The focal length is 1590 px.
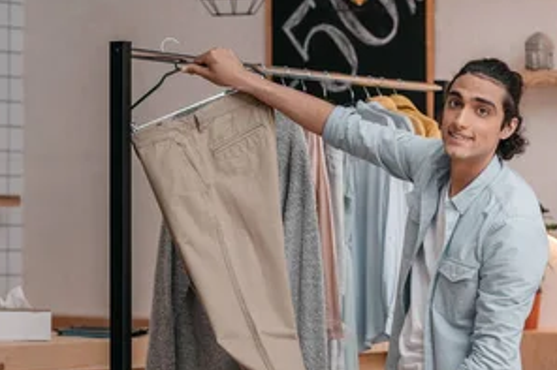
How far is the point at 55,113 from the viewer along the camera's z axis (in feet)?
24.8

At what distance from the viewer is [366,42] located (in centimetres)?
678

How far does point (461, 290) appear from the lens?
12.1 feet

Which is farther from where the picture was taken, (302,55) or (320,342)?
(302,55)

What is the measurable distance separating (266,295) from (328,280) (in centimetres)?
39

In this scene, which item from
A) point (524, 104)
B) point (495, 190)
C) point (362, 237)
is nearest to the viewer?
point (495, 190)

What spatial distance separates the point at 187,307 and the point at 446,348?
672mm

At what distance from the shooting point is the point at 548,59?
6292 mm

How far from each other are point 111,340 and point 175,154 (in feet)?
1.55

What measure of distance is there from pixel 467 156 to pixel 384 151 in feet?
0.94

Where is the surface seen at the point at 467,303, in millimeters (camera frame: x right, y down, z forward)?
(439, 275, 3695)

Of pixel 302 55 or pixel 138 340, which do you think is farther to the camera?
pixel 302 55

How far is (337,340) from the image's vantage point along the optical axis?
13.8ft

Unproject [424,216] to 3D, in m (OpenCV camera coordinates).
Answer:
(0.35, 0.08, 3.79)

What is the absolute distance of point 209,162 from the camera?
3852 millimetres

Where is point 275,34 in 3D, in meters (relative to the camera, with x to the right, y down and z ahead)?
(-0.01, -0.65, 6.95)

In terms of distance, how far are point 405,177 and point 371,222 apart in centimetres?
51

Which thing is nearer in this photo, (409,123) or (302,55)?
(409,123)

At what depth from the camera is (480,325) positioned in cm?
361

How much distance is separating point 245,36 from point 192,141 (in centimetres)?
326

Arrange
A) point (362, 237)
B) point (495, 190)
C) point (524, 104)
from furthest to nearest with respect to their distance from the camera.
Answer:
1. point (524, 104)
2. point (362, 237)
3. point (495, 190)

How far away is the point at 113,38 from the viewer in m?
7.30

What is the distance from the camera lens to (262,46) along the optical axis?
7008 millimetres
